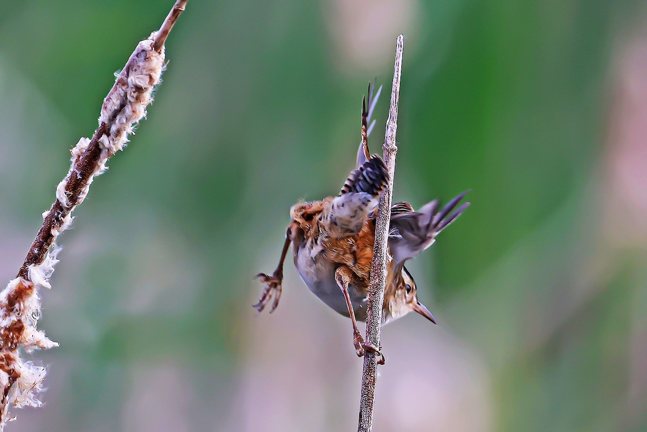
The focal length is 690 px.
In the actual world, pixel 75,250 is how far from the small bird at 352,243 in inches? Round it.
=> 6
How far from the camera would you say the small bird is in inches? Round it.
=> 9
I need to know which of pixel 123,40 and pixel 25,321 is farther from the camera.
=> pixel 123,40
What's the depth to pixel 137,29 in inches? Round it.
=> 13
